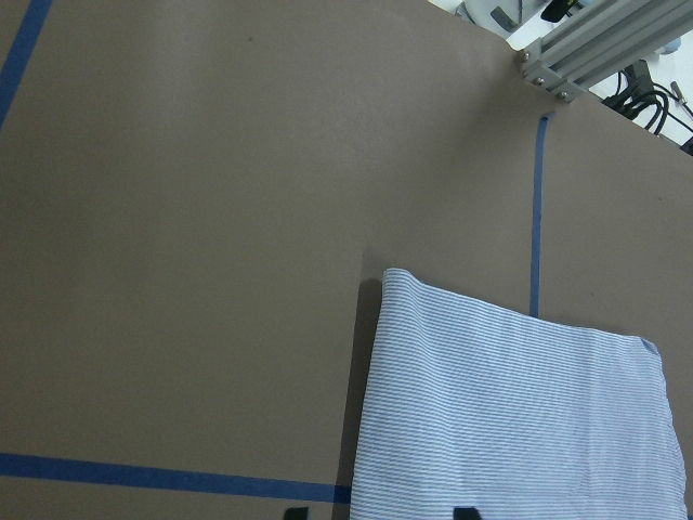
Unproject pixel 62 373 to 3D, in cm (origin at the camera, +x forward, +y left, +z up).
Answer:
(25.5, 14.4, -5.6)

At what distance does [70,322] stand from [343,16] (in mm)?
295

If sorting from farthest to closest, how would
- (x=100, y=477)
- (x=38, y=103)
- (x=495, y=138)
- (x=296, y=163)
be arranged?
(x=495, y=138)
(x=296, y=163)
(x=38, y=103)
(x=100, y=477)

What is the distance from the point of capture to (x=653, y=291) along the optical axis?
1.659 ft

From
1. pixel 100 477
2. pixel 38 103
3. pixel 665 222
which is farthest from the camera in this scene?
pixel 665 222

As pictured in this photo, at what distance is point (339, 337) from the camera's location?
33.3 centimetres

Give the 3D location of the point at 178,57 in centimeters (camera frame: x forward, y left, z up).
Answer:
(32.1, 10.8, 13.1)

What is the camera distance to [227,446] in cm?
28.5

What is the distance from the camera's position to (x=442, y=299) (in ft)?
1.234

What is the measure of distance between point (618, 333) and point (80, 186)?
1.484 feet

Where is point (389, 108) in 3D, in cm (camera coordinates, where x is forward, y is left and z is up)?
(39.4, -3.3, 12.1)

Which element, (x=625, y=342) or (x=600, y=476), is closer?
(x=600, y=476)

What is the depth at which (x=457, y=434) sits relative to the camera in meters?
0.347

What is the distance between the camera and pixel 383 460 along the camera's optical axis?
1.052ft

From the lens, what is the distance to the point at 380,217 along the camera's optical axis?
0.369 m

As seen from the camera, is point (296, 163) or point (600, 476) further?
point (600, 476)

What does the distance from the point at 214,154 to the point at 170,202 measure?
0.043 meters

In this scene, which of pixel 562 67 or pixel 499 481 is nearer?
pixel 499 481

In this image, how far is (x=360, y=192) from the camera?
1.198 feet

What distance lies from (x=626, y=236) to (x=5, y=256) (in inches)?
20.38

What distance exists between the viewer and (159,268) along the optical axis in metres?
0.288

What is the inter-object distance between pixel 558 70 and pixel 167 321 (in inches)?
15.81

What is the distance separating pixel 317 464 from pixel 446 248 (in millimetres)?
185
